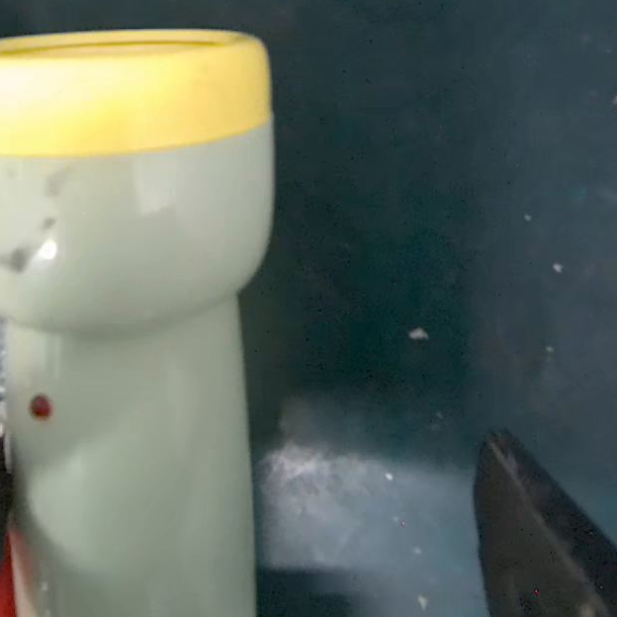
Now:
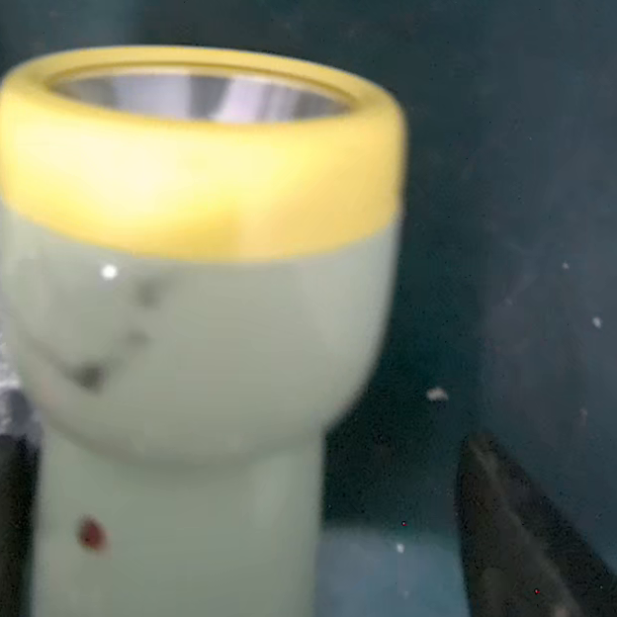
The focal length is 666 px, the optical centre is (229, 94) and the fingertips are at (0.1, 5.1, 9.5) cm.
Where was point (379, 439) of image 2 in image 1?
[366, 374]
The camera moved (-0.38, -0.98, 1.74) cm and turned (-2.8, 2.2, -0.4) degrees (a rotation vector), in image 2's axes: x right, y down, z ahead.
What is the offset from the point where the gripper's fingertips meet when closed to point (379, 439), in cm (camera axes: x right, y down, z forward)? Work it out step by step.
In image 1: (366, 374)
Lens distortion: small
With the camera's turn undone = (366, 374) rotated by (2.8, -2.2, 0.4) degrees = (335, 335)
Shift in y = 335 - 439 = -104 px
Pixels from centre = 335 - 94 = 241 px
Depth = (focal length * move down - pixels from centre * move ahead) / shift = (666 * (-0.98) - 241 * 1.74) / (-104) = (-652.68 - 419.34) / (-104) = -1072.02 / (-104) = 10.3 cm
Right of the camera: about 2.3 cm
Down from the camera: about 5.0 cm
From the fingertips = (right, down, depth) - fingertips = (2.3, 5.0, 10.3) - (0.1, 5.1, 9.5) = (2.2, -0.1, 0.8) cm
Would closing now pinch that exact spot? maybe
